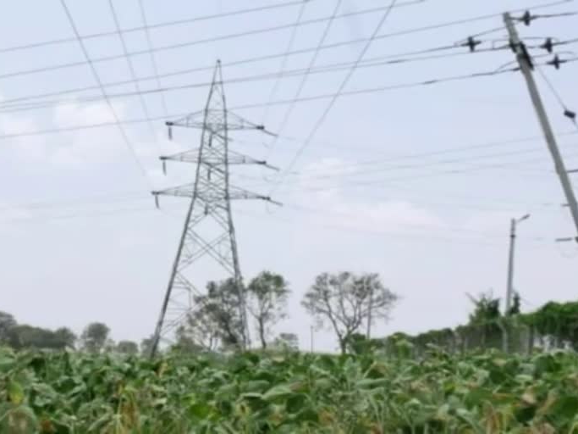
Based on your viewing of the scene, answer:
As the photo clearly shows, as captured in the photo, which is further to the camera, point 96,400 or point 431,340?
point 431,340

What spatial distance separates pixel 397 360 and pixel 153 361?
817mm

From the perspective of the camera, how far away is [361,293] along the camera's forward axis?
39.6 m

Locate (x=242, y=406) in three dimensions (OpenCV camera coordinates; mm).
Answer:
(-100, 408, 2008)

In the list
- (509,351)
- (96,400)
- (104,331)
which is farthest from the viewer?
(104,331)

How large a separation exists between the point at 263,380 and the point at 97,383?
0.50 meters

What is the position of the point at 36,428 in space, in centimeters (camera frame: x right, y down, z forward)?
(-49, 41, 180)

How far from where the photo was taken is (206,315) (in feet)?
67.5

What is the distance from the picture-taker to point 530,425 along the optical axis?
1.90m

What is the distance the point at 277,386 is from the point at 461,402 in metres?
0.42

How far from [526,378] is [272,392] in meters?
0.75

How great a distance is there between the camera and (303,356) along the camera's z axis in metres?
2.94

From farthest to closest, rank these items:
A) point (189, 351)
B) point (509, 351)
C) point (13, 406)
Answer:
point (509, 351) > point (189, 351) > point (13, 406)

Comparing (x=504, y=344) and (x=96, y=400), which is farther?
(x=504, y=344)

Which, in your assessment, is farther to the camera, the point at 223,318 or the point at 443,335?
the point at 223,318

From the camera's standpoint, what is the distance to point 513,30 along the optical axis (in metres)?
19.9

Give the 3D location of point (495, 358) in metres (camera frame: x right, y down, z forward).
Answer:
(0.65, 0.45, 2.92)

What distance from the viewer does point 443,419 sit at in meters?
1.81

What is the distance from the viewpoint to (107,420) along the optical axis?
1885 mm

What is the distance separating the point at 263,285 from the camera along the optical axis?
35.1 metres

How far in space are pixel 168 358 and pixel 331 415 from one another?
129cm

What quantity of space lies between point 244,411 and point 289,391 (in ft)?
0.36

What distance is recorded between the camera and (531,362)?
274 centimetres
